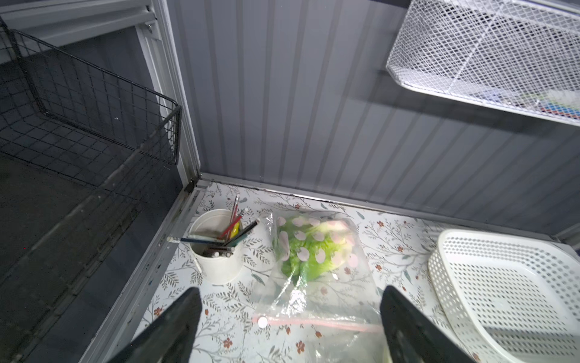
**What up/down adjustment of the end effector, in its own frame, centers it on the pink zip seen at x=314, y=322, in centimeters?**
The up/down move of the end effector in its own frame that lines it up with the pink zip seen at x=314, y=322 is 29.9 cm down.

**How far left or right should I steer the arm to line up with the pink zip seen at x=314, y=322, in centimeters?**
For the pink zip seen at x=314, y=322: 4.5 cm right.

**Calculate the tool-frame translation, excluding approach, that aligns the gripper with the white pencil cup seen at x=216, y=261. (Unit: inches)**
In gripper coordinates, pointing the fingers straight at the white pencil cup seen at x=216, y=261 calls for a shift of 4.8 in left and 7.0 in down.

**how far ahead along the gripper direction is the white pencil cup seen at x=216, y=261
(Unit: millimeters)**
Roughly 185 mm ahead of the tips.

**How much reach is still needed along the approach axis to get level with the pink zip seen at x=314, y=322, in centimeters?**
Close to 16.3 cm.

